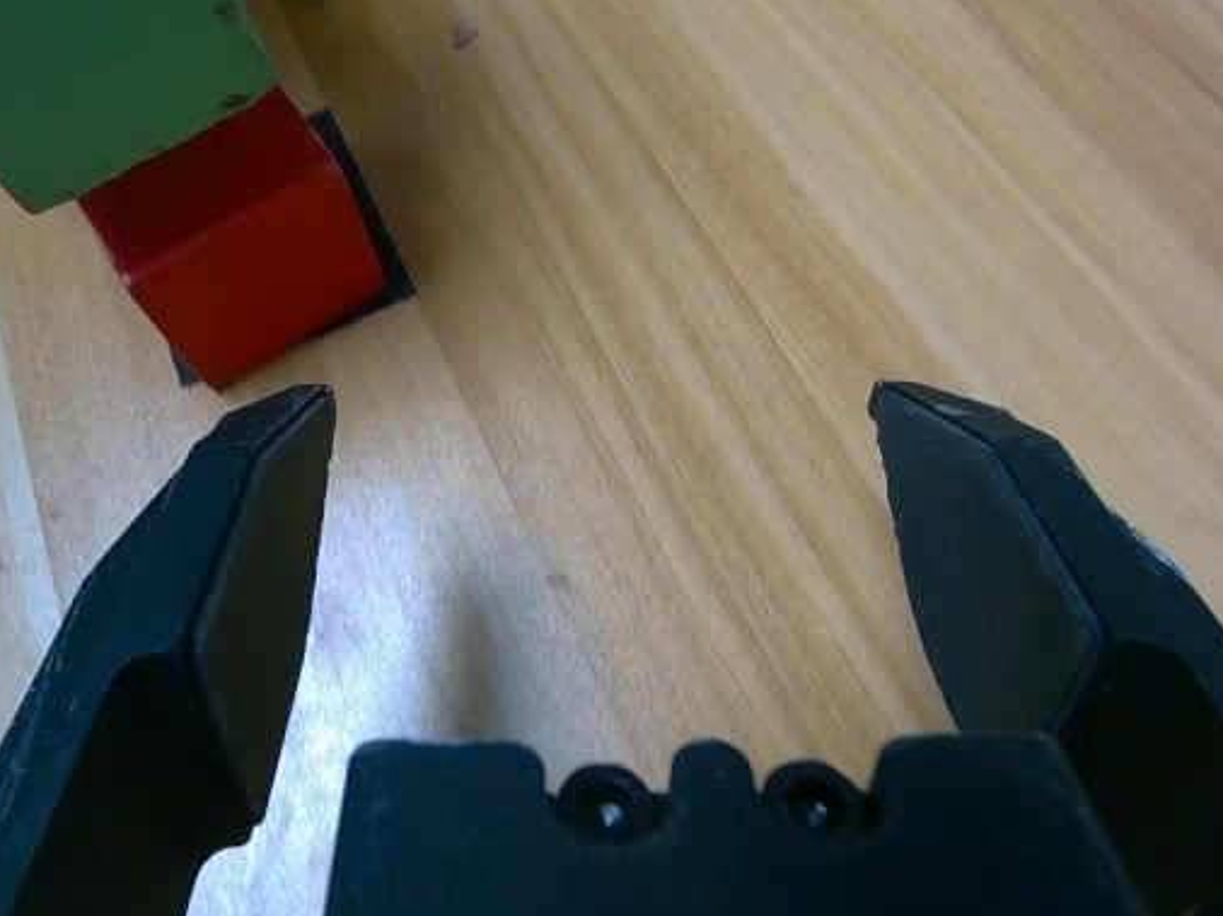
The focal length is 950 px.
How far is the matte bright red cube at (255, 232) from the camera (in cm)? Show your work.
Real size ≈ 4.0 cm
Edges: (136, 301), (346, 181)
Size in the image = √((346 - 136)² + (301 - 181)²) = 242 px
Depth = focal length · real size / size in the image = 950 · 4.0 / 242 = 15.7 cm
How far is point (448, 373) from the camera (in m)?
0.182
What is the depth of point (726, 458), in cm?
17.0
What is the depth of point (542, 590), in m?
0.161
